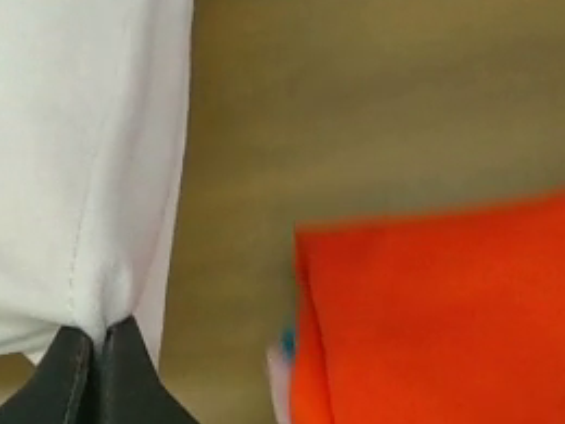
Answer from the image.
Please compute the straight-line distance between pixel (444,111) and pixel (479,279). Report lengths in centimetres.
10 cm.

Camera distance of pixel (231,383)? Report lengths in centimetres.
36 cm.

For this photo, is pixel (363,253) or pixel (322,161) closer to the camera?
Pixel (363,253).

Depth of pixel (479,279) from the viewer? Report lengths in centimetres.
30 cm.

